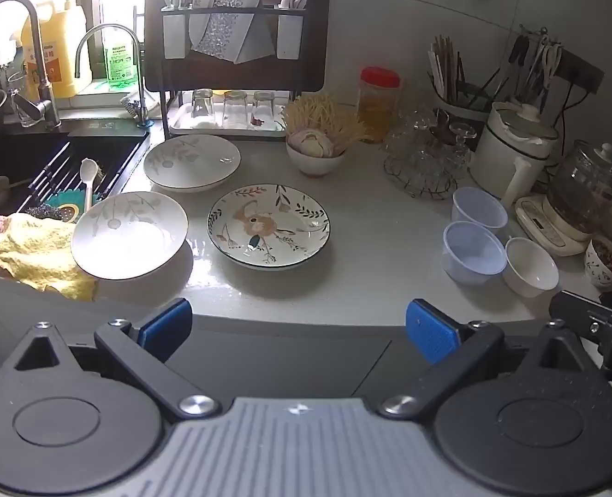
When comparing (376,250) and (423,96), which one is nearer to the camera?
(376,250)

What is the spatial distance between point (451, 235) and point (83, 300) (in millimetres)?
589

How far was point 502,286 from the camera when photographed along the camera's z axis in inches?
20.81

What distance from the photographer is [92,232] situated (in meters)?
0.49

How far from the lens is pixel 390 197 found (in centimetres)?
66.7

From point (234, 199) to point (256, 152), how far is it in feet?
0.65

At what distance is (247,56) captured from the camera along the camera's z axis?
61.9 cm

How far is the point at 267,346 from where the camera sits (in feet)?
1.64

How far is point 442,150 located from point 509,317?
0.33 metres

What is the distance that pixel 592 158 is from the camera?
1.702 feet

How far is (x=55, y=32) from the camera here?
0.60 metres

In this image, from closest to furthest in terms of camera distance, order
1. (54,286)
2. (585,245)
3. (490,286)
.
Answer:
(54,286), (490,286), (585,245)

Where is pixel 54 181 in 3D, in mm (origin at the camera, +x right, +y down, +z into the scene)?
(-613, -152, 678)

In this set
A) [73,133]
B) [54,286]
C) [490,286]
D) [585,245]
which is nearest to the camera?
[54,286]

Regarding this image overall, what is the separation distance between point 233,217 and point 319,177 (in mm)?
211

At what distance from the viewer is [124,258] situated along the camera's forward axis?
1.577ft

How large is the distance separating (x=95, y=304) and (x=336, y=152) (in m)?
0.49

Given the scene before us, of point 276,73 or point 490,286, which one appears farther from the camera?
point 276,73

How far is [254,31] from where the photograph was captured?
578 millimetres

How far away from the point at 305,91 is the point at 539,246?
59.4 cm

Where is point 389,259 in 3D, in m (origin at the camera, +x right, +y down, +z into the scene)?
(0.132, 0.019, 0.548)

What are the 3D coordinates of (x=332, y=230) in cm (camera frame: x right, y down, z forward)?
(4.4, -3.0, 58.2)

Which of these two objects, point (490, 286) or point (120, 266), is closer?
point (120, 266)
